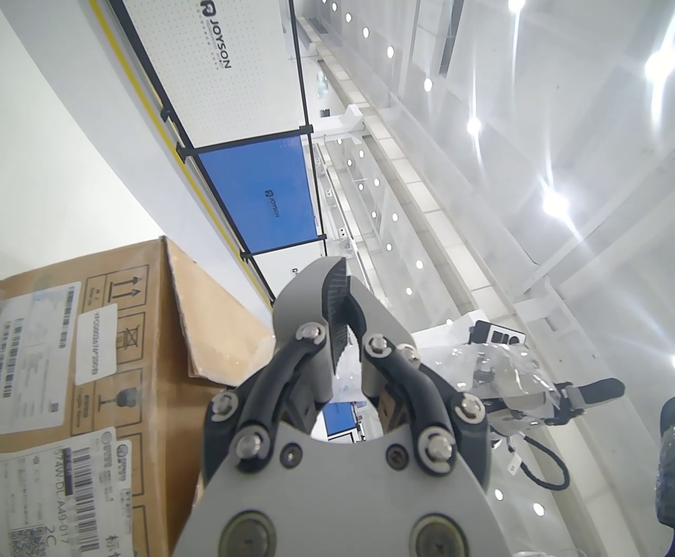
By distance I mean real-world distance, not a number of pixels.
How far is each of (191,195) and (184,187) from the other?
111 mm

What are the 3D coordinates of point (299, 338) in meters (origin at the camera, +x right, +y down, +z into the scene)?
(-0.015, 0.020, 0.086)

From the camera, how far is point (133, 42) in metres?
1.454

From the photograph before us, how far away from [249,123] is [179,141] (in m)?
0.648

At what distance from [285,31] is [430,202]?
463.5 cm

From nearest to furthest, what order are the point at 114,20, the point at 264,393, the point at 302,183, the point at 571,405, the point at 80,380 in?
the point at 264,393 → the point at 80,380 → the point at 571,405 → the point at 114,20 → the point at 302,183

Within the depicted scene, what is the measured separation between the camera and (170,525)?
12.2cm

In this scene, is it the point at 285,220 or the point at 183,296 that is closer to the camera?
the point at 183,296

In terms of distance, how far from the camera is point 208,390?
0.642 feet

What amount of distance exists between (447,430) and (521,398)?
224 mm

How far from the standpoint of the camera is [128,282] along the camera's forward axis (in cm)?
17.4

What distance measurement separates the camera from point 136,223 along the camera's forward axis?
399 mm

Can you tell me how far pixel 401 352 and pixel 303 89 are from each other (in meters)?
2.410

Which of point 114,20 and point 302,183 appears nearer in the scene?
point 114,20

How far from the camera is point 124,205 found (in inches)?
14.93

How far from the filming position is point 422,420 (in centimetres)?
6.5

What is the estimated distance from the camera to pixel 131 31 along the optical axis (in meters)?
1.405

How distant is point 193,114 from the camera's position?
190.3cm

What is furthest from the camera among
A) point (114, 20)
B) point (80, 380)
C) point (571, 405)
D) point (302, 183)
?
point (302, 183)

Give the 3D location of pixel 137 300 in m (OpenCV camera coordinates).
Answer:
(-0.143, 0.015, 0.168)

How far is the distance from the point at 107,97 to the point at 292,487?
6.651 ft

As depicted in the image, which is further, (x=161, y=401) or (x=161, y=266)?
(x=161, y=266)

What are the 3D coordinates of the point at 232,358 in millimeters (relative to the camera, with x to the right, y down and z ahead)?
(-103, 74, 228)
